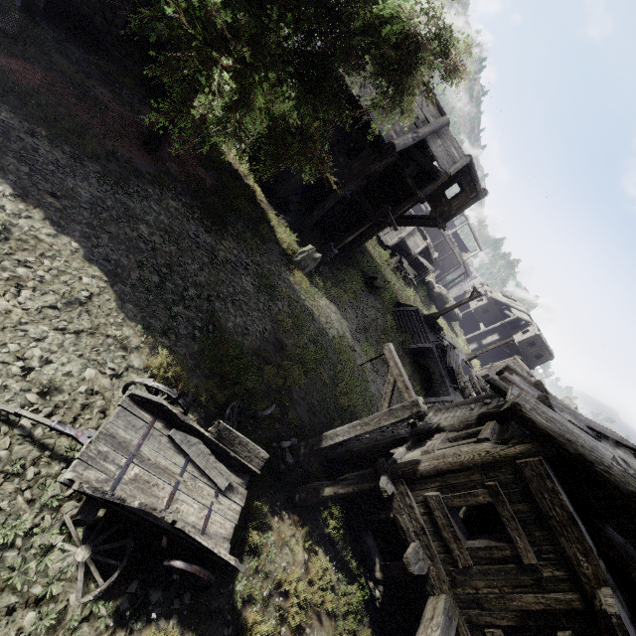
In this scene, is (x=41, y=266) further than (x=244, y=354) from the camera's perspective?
No

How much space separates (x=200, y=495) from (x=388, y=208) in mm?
14679

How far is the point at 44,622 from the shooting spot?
3.90m

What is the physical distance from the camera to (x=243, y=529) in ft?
21.4

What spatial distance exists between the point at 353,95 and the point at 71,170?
41.2ft

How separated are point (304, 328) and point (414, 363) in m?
14.0

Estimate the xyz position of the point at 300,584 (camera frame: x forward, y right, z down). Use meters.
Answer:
(6.99, -0.38, 5.86)

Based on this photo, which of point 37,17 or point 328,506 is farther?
point 37,17

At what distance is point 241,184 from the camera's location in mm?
14773

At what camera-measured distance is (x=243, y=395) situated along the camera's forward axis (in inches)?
335

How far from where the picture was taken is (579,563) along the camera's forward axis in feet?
17.1

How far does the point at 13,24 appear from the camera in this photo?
9.07m

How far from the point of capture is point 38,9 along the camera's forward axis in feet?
33.8

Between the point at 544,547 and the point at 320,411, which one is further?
the point at 320,411

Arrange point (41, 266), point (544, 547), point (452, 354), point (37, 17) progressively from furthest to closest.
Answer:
1. point (452, 354)
2. point (37, 17)
3. point (41, 266)
4. point (544, 547)

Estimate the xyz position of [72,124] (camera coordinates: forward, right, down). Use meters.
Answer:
(8.38, -6.48, -5.09)

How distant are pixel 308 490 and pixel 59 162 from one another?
10244 millimetres

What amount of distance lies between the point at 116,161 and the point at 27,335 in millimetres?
6644

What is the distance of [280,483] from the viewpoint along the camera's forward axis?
8.20m

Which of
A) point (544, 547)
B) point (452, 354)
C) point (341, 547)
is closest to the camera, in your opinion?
point (544, 547)

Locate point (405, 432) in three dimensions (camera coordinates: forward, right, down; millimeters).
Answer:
(9141, 2528, 3299)

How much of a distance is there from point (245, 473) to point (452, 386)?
2018 cm

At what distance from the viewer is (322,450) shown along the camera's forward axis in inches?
410
